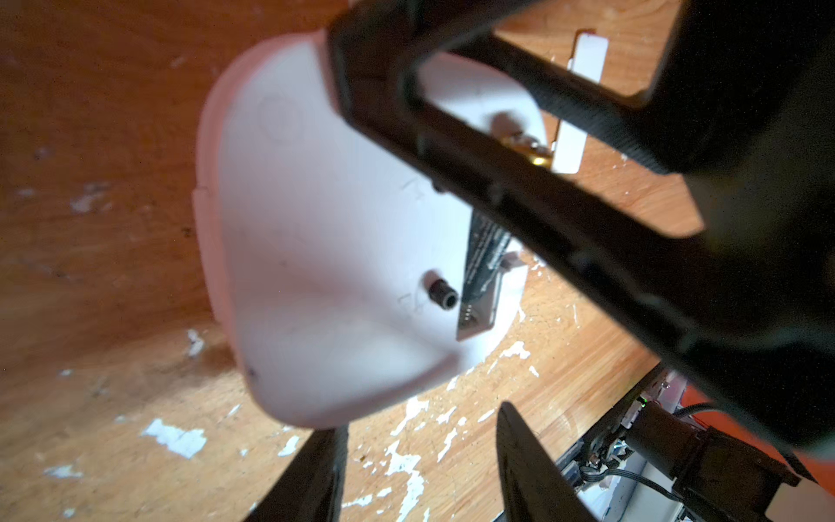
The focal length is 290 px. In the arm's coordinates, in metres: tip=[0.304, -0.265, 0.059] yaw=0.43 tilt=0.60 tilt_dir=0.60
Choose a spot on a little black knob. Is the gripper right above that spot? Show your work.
Little black knob: at (442, 297)
Spot straight below the gripper: (372, 349)
Gap right in the picture ~ 0.002 m
Gap up in the picture ~ 0.044 m
Picture right, in the arm's axes = (cos(yaw), sin(yaw)) = (cos(0.43), sin(0.43)) = (0.909, 0.417)
Picture up, in the arm's axes = (-sin(yaw), cos(yaw)) = (-0.417, 0.909)
Move = gap right * picture right + gap up * picture up = 0.002 * (0.909, 0.417) + 0.044 * (-0.417, 0.909) = (-0.017, 0.041) m
Target = tip + move = (0.304, -0.265) + (-0.017, 0.041) = (0.287, -0.224) m
Length of the move = sqrt((-0.017)**2 + 0.041**2) = 0.044 m
Lined up (within 0.02 m)? 0.044 >= 0.02, so no
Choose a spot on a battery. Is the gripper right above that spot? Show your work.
Battery: at (485, 255)
Spot straight below the gripper: (372, 349)
Gap right in the picture ~ 0.016 m
Gap up in the picture ~ 0.052 m
Picture right, in the arm's axes = (cos(yaw), sin(yaw)) = (cos(0.43), sin(0.43)) = (0.909, 0.417)
Picture up, in the arm's axes = (-sin(yaw), cos(yaw)) = (-0.417, 0.909)
Move = gap right * picture right + gap up * picture up = 0.016 * (0.909, 0.417) + 0.052 * (-0.417, 0.909) = (-0.007, 0.054) m
Target = tip + move = (0.304, -0.265) + (-0.007, 0.054) = (0.297, -0.211) m
Length of the move = sqrt((-0.007)**2 + 0.054**2) = 0.054 m
Lined up (within 0.02 m)? 0.054 >= 0.02, so no
